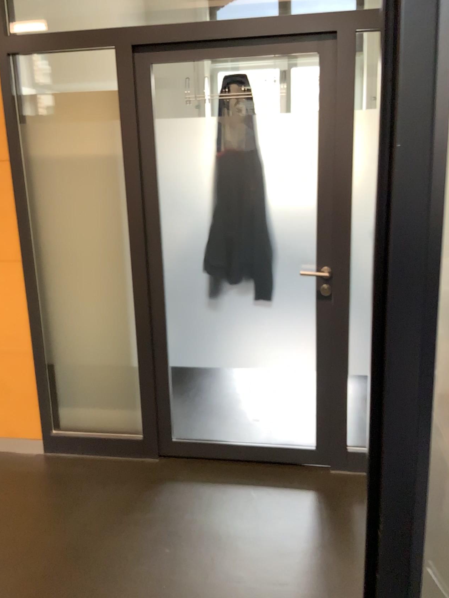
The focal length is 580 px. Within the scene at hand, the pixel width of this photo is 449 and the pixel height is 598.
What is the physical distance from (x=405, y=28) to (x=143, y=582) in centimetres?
213

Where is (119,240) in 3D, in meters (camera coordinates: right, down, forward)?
(-0.53, -0.30, 2.89)

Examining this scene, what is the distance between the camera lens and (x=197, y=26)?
8.21 feet

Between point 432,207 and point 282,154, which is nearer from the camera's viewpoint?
point 432,207

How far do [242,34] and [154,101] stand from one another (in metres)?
0.49

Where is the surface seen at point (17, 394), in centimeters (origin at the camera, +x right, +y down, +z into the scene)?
(-112, 52, 311)

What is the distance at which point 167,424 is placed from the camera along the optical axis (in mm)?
3117

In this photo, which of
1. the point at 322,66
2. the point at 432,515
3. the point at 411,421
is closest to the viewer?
the point at 411,421

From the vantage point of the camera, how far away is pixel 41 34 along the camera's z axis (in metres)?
2.67

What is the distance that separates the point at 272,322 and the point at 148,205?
82 centimetres

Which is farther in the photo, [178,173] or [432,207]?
[178,173]

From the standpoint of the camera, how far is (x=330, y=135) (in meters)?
2.52

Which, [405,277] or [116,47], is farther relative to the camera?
[116,47]

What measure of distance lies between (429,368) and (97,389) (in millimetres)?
2631

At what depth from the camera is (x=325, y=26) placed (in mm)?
2379

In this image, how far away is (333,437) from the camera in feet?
9.62

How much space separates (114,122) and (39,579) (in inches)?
79.4

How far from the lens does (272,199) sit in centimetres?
267

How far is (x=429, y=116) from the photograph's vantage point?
71cm

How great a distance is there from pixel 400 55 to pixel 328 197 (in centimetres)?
190

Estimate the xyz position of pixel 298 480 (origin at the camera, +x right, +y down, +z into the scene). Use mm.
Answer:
(363, 888, 2844)

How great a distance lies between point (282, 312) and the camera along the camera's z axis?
2.80 m

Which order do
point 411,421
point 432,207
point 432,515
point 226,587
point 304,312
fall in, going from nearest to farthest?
point 432,207
point 411,421
point 432,515
point 226,587
point 304,312
